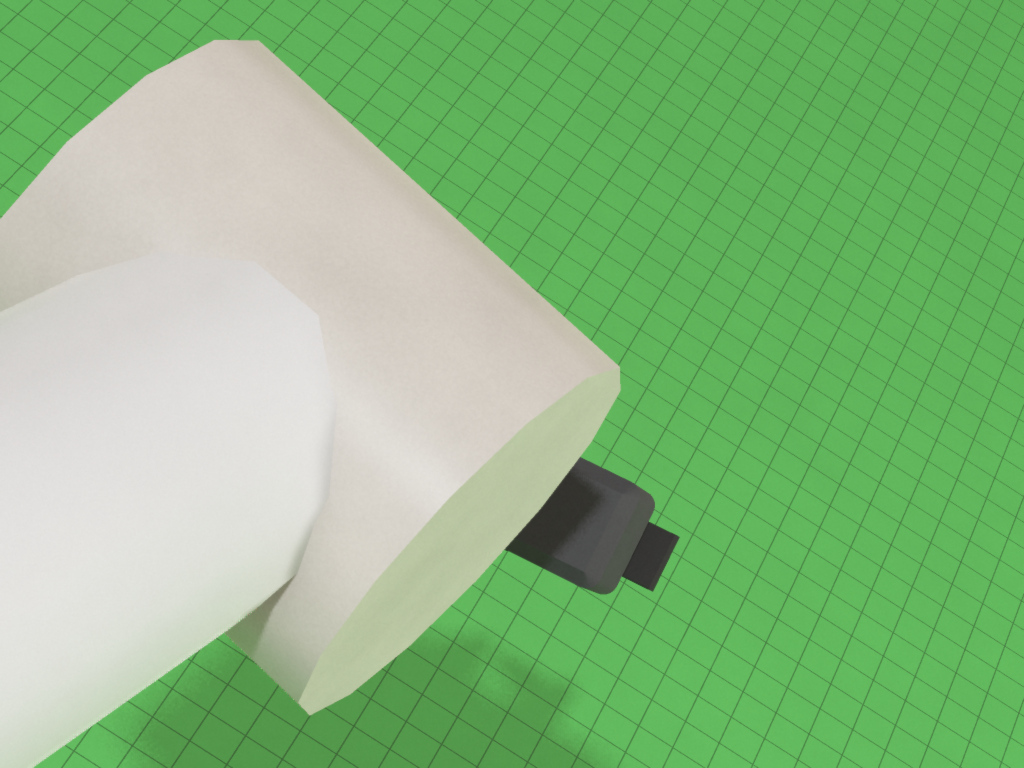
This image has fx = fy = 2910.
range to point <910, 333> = 148.4 cm
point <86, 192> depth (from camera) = 56.5 cm
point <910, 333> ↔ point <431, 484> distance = 96.3 cm
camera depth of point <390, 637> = 60.6 cm
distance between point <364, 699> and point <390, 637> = 58.0 cm
